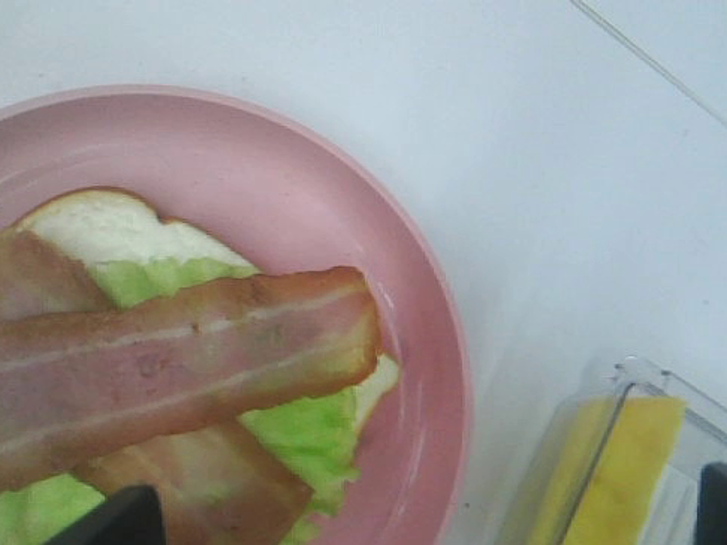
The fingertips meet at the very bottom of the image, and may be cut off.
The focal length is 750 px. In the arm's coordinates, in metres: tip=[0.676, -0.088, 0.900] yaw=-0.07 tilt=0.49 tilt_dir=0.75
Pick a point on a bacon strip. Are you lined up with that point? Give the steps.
Bacon strip: at (48, 393)
Spot straight below the gripper: (270, 418)
Error right in the picture: about -0.065 m
Error up in the picture: about 0.011 m
Picture right, in the arm's axes = (cos(yaw), sin(yaw)) = (cos(-0.07), sin(-0.07)) = (0.998, -0.070)
Picture up, in the arm's axes = (-sin(yaw), cos(yaw)) = (0.070, 0.998)
Move = error right * picture right + error up * picture up = -0.065 * (0.998, -0.070) + 0.011 * (0.070, 0.998) = (-0.064, 0.016) m
Target = tip + move = (0.676, -0.088) + (-0.064, 0.016) = (0.612, -0.072) m
Distance to move = sqrt((-0.064)^2 + 0.016^2) = 0.066 m
Lined up (within 0.02 m)? 0.066 >= 0.02, so no
